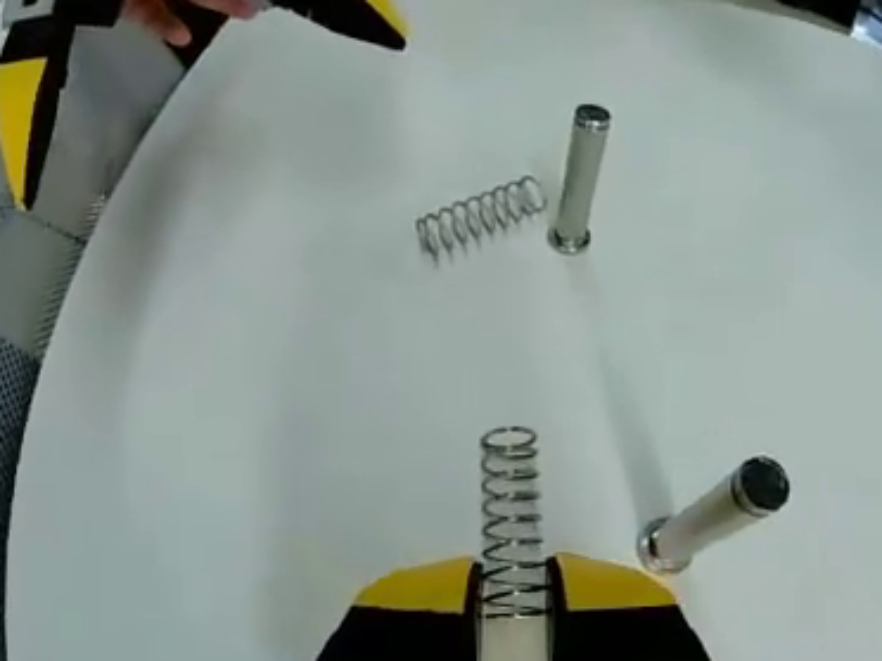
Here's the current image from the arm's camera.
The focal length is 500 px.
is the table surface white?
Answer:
yes, the tabletop is white.
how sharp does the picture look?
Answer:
a bit soft and blurry
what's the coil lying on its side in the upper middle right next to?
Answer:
a standing metal pin
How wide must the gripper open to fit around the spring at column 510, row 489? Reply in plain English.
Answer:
The real width of the spring at column 510, row 489 is roughly 16 mm.
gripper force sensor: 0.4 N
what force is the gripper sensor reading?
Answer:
the gripper force sensor reads 0.4 N.
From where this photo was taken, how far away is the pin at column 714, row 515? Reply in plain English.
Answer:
The camera sees the pin at column 714, row 515 at a depth of 89 mm.
